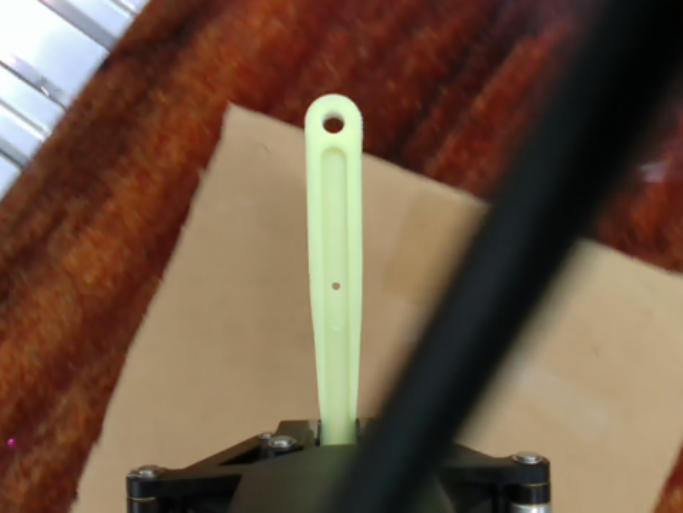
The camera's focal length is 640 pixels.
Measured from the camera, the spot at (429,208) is 34.0 cm away.
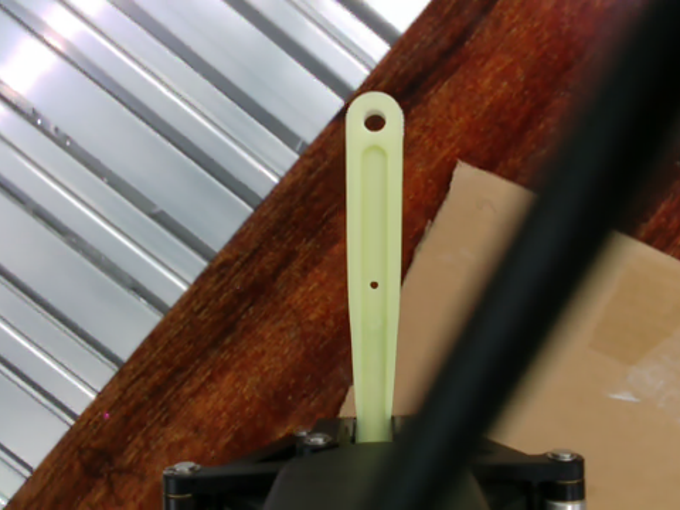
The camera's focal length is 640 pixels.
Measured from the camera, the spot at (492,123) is 35.4 cm away.
